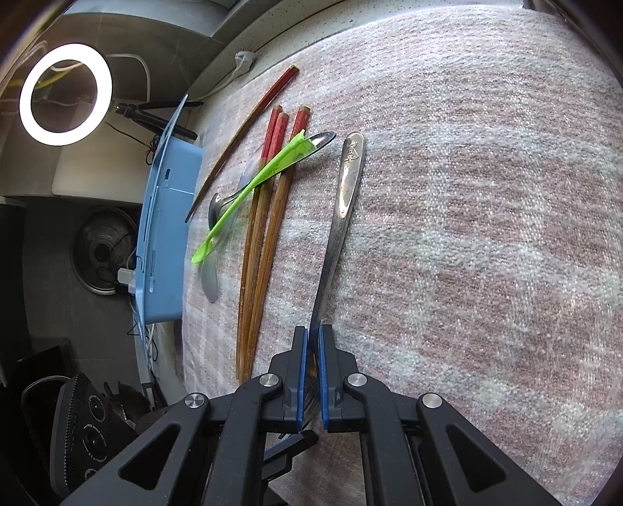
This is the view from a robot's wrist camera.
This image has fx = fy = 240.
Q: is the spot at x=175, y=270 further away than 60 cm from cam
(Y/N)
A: N.
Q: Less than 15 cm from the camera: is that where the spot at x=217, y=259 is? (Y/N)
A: N.
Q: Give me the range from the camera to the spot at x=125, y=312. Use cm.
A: Somewhere near 67.7 cm.
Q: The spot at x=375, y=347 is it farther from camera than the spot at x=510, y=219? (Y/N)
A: Y.
